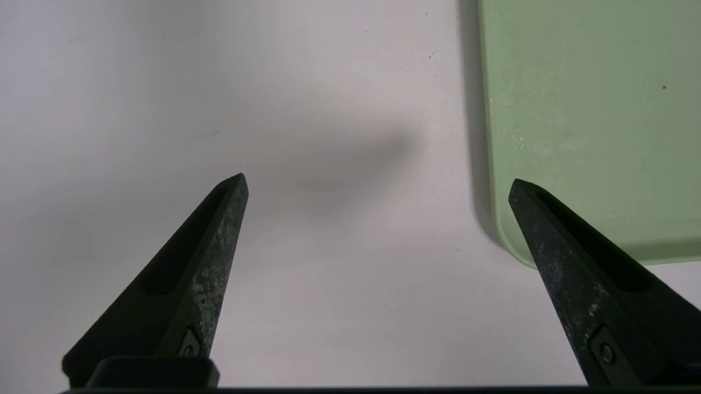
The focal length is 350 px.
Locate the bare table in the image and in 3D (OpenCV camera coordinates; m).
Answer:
(165, 82), at (-0.102, -0.065, 0.194)

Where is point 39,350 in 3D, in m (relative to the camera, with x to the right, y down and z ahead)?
(-0.208, 0.101, 0.234)

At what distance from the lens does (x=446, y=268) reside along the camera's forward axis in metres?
0.200

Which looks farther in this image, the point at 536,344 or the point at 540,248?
the point at 536,344

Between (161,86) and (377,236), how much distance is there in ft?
0.480

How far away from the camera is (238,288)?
0.700 feet

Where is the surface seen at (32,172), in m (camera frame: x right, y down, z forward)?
(-0.192, -0.016, 0.211)

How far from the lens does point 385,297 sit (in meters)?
0.206

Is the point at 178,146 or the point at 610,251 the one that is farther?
the point at 178,146

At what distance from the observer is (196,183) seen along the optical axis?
20.3 cm

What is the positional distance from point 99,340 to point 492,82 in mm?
184

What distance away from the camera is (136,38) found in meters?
0.191

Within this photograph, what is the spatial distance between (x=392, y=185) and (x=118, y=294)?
185 mm

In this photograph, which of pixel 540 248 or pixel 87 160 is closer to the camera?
pixel 540 248

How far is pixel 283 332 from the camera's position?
216 mm

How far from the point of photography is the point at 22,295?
0.746 ft

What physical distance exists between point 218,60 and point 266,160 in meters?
0.059

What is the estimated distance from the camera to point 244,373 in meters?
0.224
